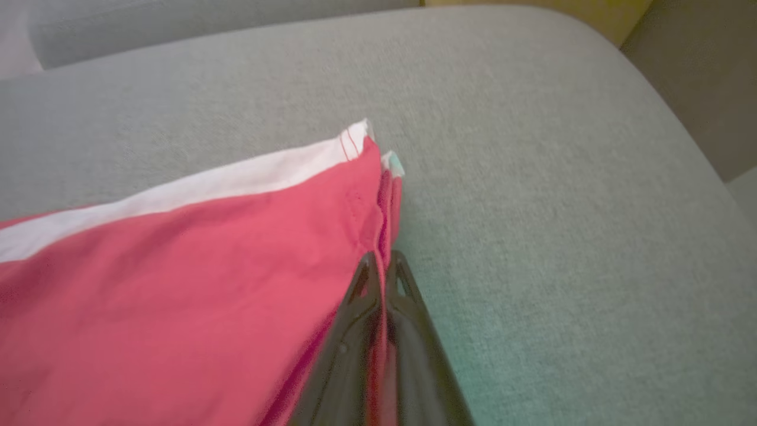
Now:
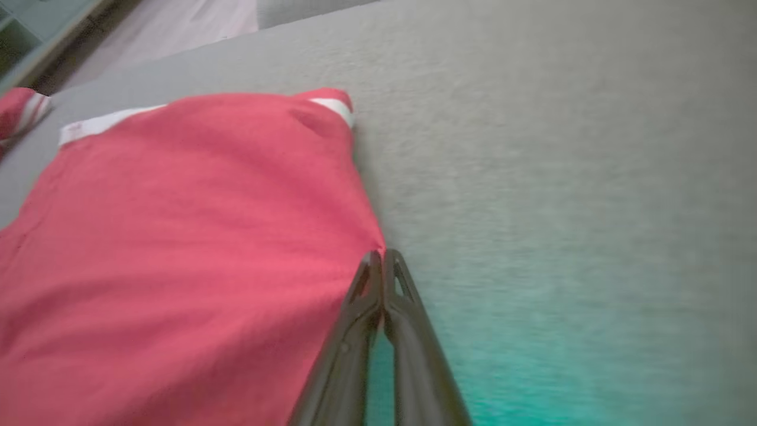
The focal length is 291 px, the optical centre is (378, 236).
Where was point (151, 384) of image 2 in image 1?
out of view
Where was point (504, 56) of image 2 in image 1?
[231, 123]
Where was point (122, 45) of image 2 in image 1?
out of view
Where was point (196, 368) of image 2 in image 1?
out of view
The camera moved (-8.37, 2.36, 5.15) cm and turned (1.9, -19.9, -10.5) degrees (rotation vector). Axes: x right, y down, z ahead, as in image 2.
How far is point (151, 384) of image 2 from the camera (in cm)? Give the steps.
Same point in image 1: out of view, so can't triangulate
Depth: about 9.0 cm
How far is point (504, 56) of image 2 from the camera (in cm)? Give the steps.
Same point in image 1: (231, 123)
Lens distortion: small
Corrected for the turn = (231, 123) rotated by (-1.9, 19.9, 10.5) degrees = (362, 130)
Parallax in x = 362 - 504 = -142 px
Pixels from centre = 362 - 378 = -16 px
Depth = (focal length * move right - pixels from centre * move ahead) / parallax = (291 * (-8.37) - (-16) * 5.15) / (-142) = (-2435.67 - (-82.4)) / (-142) = -2353.27 / (-142) = 16.6 cm
